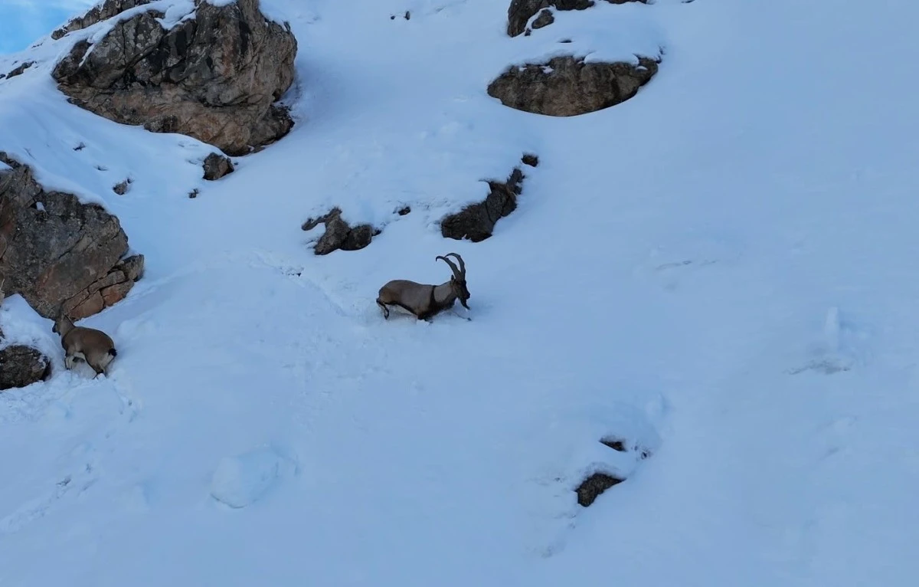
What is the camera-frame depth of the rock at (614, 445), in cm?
738.5
